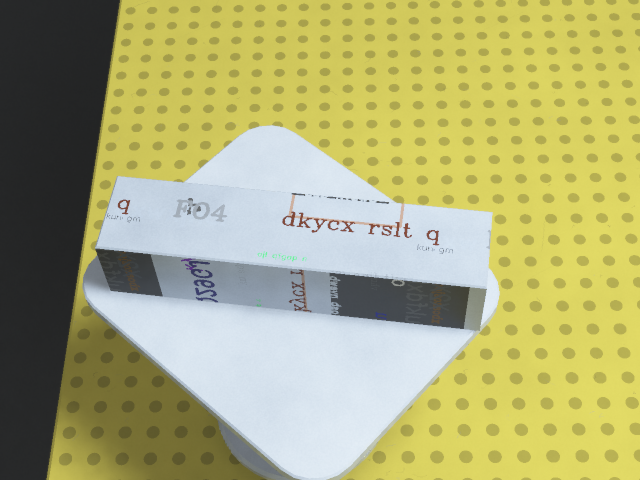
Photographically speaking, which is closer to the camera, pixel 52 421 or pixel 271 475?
pixel 271 475

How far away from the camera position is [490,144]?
74.6 cm

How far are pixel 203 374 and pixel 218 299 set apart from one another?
3.8 cm

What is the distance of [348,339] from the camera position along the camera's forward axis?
0.514 m

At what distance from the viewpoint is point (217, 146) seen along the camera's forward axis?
2.473ft

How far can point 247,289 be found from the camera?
1.680ft

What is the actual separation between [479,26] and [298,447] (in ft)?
1.394

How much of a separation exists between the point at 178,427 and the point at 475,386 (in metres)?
0.174

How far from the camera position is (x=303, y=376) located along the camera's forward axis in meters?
0.504

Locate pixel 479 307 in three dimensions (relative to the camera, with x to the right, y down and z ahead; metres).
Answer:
(0.071, 0.030, 0.495)

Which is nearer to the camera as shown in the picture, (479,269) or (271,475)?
(479,269)

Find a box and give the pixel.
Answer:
(297,252)

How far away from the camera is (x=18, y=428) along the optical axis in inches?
52.40

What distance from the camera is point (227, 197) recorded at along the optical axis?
51.3cm

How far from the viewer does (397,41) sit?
802 millimetres

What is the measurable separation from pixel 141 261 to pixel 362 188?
123 millimetres

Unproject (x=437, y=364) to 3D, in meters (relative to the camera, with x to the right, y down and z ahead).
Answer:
(0.054, 0.057, 0.505)

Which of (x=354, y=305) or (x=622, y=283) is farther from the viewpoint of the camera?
(x=622, y=283)
